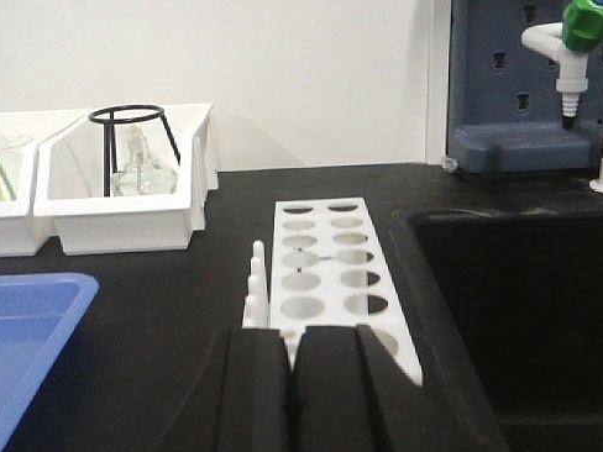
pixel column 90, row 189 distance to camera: 735 millimeters.
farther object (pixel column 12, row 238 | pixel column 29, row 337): Pixel column 12, row 238.
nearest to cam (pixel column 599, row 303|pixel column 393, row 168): Pixel column 599, row 303.
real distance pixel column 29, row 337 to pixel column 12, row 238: 182 millimeters.
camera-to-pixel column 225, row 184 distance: 832 millimeters.
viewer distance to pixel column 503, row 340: 740 millimeters.
